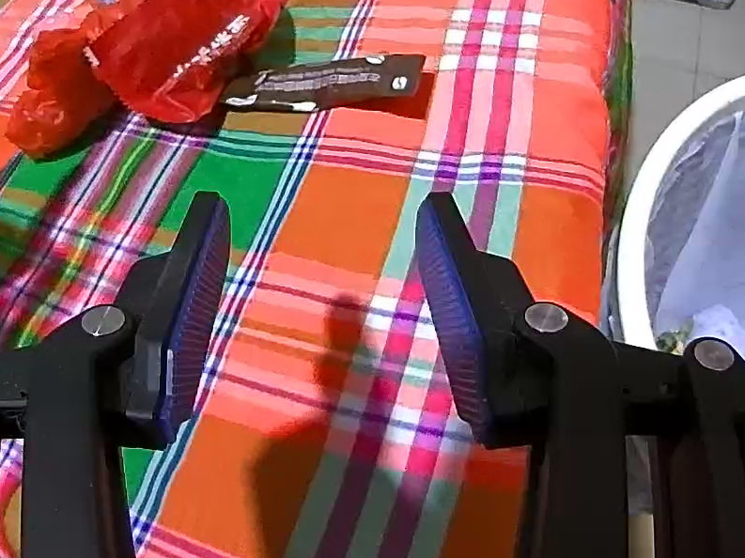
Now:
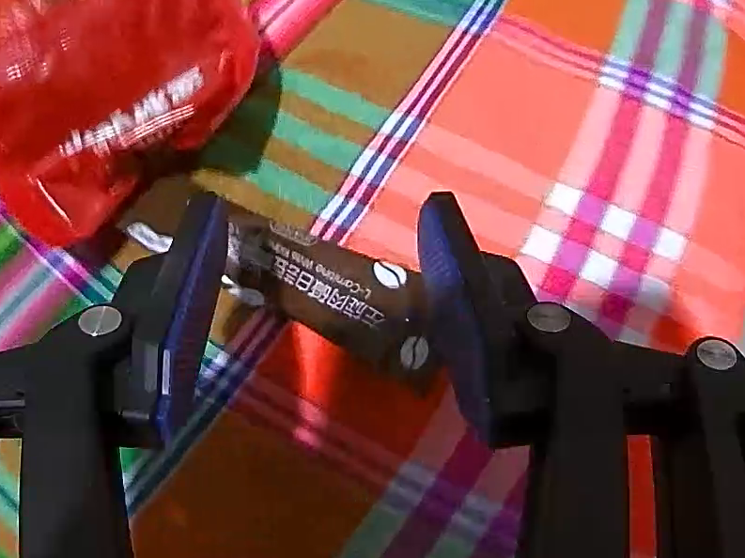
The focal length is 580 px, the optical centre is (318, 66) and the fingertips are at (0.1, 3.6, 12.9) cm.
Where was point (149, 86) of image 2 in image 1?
[218, 29]
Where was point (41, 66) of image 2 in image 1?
[153, 27]
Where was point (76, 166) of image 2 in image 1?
[186, 80]
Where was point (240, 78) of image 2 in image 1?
[269, 13]
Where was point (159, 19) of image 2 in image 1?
out of view
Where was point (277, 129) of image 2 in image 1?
[297, 35]
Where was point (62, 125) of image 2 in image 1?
[171, 62]
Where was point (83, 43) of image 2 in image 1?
[175, 12]
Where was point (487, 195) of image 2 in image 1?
[416, 24]
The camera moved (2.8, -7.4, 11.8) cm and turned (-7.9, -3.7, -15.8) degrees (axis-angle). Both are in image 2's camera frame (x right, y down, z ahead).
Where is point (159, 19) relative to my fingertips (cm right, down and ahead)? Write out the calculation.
In image 1: out of view, so can't triangulate
Depth by eye ≈ 15.9 cm
Right of the camera = (x - centre x) · depth / focal length = (159 - 318) · 15.9 / 580 = -4.4 cm
Down from the camera = (y - centre y) · depth / focal length = (19 - 66) · 15.9 / 580 = -1.3 cm
Offset = (right, down, depth) - fingertips = (-4.4, -1.3, 15.9) - (0.1, 3.6, 12.9) = (-4.5, -4.9, 3.0) cm
Between the fingers? no
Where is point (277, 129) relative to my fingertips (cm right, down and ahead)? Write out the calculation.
In image 1: (297, 35)
Lens distortion: small
With the camera's turn undone = (297, 35) rotated by (7.9, 3.7, 15.8) degrees = (355, -45)
Disparity in y = -45 - 129 = -174 px
Pixels from centre = -45 - 66 = -111 px
Depth = (focal length · move down - pixels from centre · move ahead) / disparity = (580 · (-7.4) - (-111) · 11.8) / (-174) = (-4292 - (-1309.8)) / (-174) = -2982.2 / (-174) = 17.1 cm
Right of the camera = (x - centre x) · depth / focal length = (277 - 318) · 17.1 / 580 = -1.2 cm
Down from the camera = (y - centre y) · depth / focal length = (129 - 66) · 17.1 / 580 = 1.9 cm
Offset = (right, down, depth) - fingertips = (-1.2, 1.9, 17.1) - (0.1, 3.6, 12.9) = (-1.3, -1.7, 4.2) cm
Between the fingers? no
